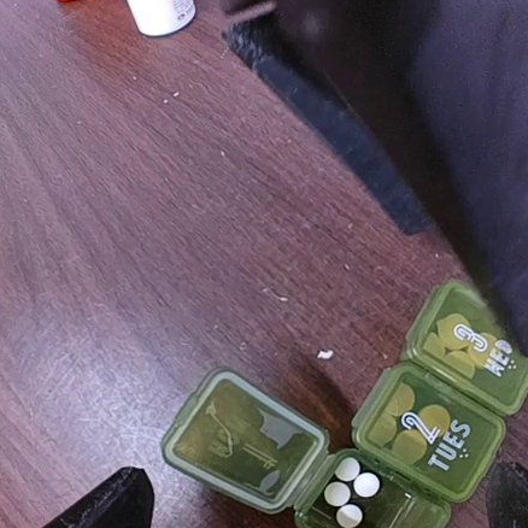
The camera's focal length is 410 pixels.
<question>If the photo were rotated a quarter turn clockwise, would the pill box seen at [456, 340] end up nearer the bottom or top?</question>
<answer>Bottom</answer>
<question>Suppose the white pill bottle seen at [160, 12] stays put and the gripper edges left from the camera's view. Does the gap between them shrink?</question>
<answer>Yes</answer>
